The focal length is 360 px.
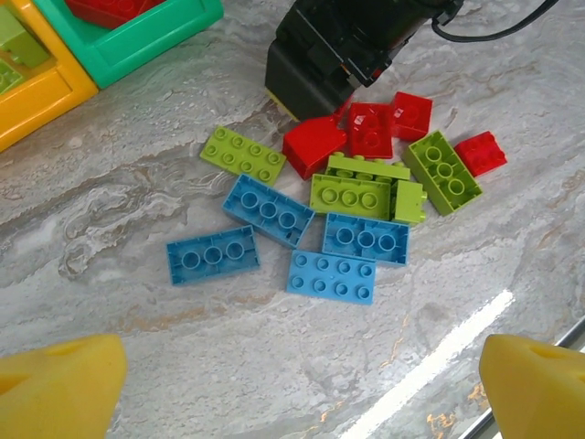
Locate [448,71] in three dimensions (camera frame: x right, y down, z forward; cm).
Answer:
(14.2, -13.9, 33.5)

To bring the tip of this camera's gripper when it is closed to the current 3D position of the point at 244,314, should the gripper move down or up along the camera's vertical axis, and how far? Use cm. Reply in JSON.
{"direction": "down", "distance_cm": 3.6}

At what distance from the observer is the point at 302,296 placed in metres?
0.278

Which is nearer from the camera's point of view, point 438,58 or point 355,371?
point 355,371

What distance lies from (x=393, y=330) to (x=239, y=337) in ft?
0.388

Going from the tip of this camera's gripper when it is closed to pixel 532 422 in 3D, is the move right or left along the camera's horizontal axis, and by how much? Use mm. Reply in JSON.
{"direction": "right", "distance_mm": 48}

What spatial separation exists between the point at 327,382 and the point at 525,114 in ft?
0.971

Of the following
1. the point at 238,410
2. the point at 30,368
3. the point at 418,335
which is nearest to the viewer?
the point at 30,368

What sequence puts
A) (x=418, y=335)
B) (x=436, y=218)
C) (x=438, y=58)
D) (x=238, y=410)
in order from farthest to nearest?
(x=438, y=58) > (x=436, y=218) > (x=418, y=335) > (x=238, y=410)

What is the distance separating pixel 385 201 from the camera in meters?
0.289

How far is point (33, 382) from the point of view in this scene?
6.6 cm

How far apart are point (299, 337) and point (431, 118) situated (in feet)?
0.730

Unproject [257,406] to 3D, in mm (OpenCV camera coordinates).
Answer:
(-29, 135, 257)

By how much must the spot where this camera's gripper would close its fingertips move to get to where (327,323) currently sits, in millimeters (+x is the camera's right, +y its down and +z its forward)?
(22, 44, 181)

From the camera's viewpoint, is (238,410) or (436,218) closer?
(238,410)

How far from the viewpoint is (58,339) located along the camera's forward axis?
0.848 feet

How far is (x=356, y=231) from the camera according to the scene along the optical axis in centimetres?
27.7

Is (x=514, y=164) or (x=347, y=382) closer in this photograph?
(x=347, y=382)

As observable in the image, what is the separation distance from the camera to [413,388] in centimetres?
26.8

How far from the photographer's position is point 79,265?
27.2 cm

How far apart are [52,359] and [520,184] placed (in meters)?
0.349

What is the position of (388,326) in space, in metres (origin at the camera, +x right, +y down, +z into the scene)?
(0.070, 0.083, 0.277)

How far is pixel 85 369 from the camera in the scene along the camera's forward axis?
0.078 m

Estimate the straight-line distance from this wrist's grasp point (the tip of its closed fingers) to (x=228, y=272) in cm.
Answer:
16.9

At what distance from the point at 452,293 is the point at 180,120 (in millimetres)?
267

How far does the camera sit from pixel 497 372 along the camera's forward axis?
0.282 ft

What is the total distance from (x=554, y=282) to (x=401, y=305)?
0.133m
